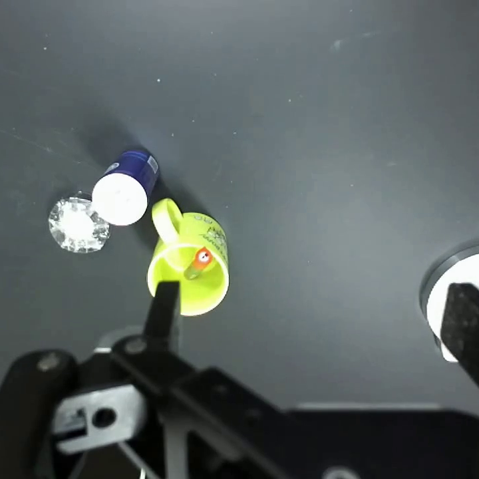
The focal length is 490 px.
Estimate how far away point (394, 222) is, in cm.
60.1
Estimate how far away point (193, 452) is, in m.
0.099
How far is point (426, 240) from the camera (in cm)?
61.1
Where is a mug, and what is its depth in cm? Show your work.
Position in the image: (199, 229)
Opposite edges: (185, 316), (192, 212)
Apparent size = √((192 − 185)² + (316 − 212)²) = 104 px
Real size ≈ 12.2 cm
Distance = focal length × real size ÷ apparent size = 490 × 12.2 ÷ 104 = 57.5 cm
